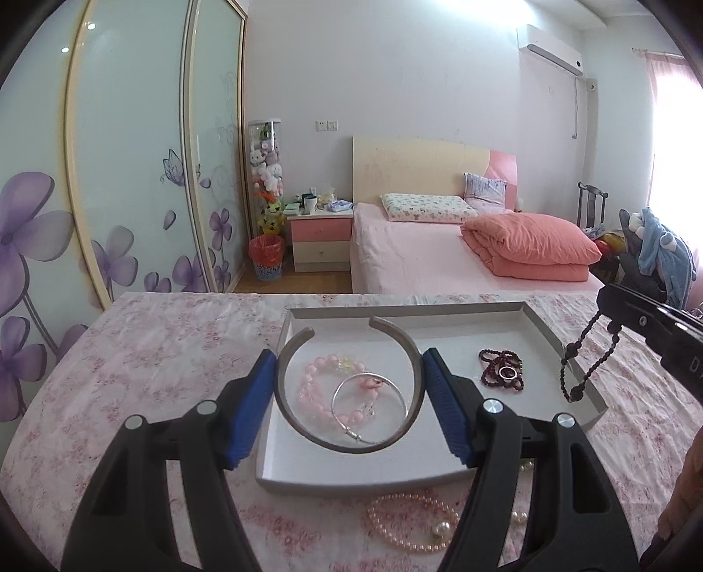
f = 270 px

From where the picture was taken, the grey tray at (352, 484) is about 0.14 metres away.
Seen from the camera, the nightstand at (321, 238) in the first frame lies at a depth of 1.92 metres.
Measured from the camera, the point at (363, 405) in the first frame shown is 0.23 metres away.
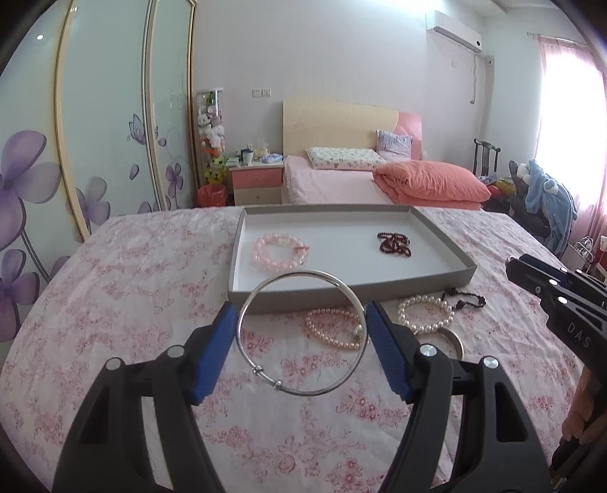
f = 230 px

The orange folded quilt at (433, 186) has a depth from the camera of 1.14 metres.
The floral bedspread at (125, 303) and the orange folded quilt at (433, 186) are 1.39 metres apart.
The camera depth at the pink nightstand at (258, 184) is 1.94 metres.
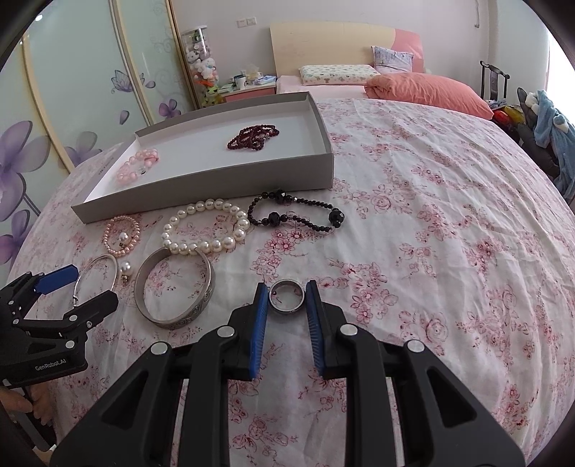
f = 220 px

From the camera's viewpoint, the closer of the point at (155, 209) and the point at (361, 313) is the point at (361, 313).
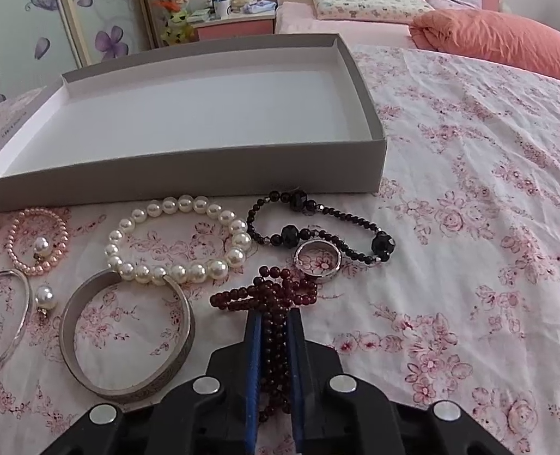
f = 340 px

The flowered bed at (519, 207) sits 0.17 metres from the camera.
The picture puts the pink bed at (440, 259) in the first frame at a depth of 1.25 metres.
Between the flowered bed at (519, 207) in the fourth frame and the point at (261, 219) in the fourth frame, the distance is 0.16 metres.
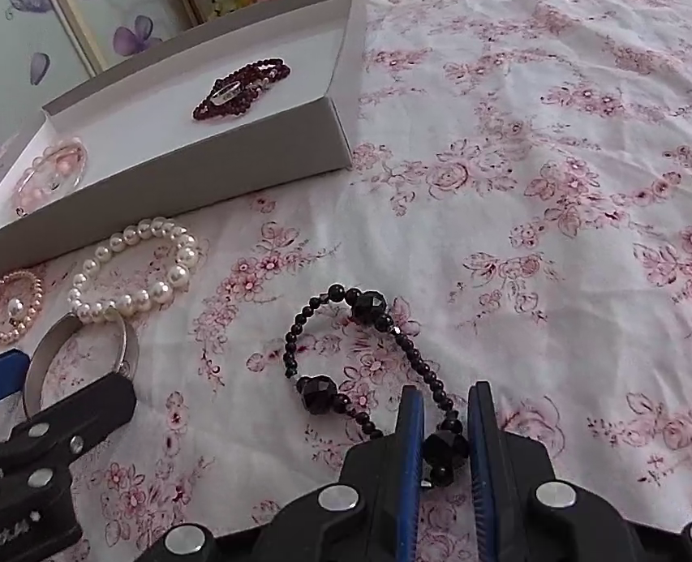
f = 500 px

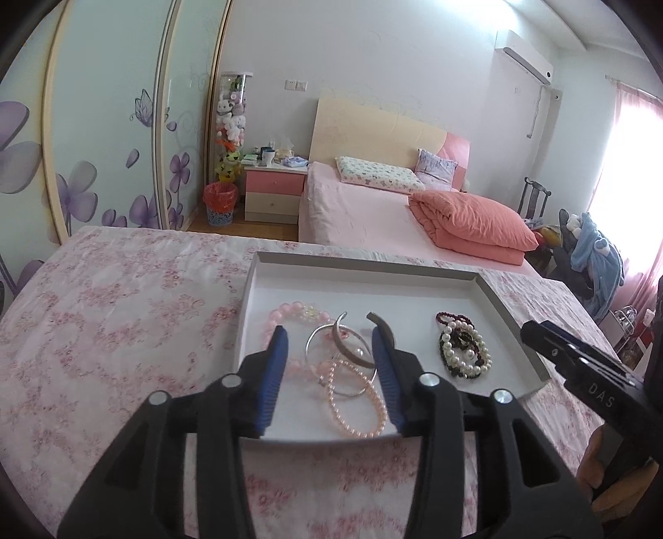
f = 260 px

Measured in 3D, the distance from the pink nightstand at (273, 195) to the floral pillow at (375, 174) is 0.76 metres.
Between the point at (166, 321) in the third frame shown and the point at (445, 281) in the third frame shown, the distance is 0.18 metres.
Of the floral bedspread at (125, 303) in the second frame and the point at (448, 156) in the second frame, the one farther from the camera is the point at (448, 156) in the second frame.
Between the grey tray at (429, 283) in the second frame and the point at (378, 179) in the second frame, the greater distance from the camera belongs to the point at (378, 179) in the second frame.
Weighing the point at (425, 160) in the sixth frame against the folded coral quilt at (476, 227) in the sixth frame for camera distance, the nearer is the folded coral quilt at (476, 227) in the sixth frame.
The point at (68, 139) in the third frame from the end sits 0.26 metres from the camera.
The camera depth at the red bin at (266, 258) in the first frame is 1.84 metres.
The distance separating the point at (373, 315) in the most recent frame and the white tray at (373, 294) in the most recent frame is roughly 0.06 metres.
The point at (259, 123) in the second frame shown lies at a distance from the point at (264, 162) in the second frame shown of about 0.44 metres.
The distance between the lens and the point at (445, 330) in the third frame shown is 0.10 metres.
